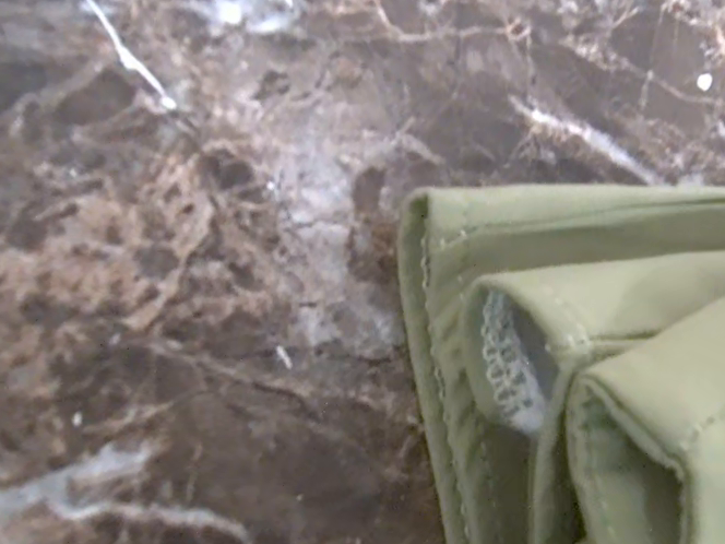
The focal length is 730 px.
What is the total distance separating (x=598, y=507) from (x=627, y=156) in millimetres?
78

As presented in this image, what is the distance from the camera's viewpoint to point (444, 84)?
13.9 cm

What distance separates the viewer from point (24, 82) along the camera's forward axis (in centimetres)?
11.4

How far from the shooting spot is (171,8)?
0.405 feet

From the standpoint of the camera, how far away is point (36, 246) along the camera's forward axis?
0.362 ft

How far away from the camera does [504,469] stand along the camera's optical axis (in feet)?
0.391

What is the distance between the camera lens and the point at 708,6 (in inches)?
6.75

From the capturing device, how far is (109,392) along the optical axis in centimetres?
11.0

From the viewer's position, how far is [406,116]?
5.32 inches

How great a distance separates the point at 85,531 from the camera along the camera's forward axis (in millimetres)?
106

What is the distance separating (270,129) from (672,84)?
0.096 metres

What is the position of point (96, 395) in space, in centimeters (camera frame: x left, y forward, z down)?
(3.6, 10.9, 1.6)

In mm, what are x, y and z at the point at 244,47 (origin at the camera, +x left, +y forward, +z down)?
(18, 127, -34)

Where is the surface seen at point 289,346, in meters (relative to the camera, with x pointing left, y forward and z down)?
(0.010, 0.120, 0.011)

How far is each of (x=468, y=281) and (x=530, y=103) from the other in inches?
1.64
